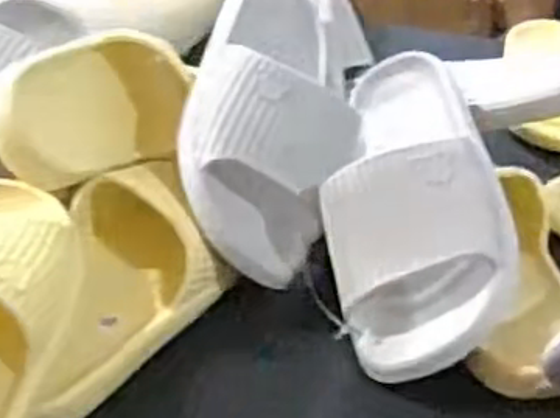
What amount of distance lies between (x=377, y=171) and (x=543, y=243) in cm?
14.0

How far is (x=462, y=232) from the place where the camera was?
0.565m

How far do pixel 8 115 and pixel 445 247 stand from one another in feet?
0.868

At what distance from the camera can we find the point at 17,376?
0.508 m

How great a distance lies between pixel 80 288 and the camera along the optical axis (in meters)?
0.575

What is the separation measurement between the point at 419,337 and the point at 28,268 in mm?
226

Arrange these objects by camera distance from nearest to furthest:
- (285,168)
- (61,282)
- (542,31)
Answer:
(61,282), (285,168), (542,31)

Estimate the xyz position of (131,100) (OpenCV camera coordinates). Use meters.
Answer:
(-0.109, -0.080, 0.711)

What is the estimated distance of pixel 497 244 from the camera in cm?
56.3

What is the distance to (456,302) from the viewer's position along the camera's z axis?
1.849ft

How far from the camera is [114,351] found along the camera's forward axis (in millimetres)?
566

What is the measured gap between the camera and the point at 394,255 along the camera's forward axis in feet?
1.875

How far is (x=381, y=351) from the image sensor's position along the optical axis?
0.569 meters

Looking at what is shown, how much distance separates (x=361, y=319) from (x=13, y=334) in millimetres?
209

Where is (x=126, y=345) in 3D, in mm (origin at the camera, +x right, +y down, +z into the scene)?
(-90, 81, 572)

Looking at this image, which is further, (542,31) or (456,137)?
(542,31)

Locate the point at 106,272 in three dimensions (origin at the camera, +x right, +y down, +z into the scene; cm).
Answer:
(-10.8, 4.0, 60.7)

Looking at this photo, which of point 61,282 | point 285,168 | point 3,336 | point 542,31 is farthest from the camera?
point 542,31

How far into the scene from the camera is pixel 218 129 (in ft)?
2.039

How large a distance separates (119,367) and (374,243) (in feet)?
0.545

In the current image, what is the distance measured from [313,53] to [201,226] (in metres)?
0.207

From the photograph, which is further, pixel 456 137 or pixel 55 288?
pixel 456 137

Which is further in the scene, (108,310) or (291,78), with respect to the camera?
(291,78)
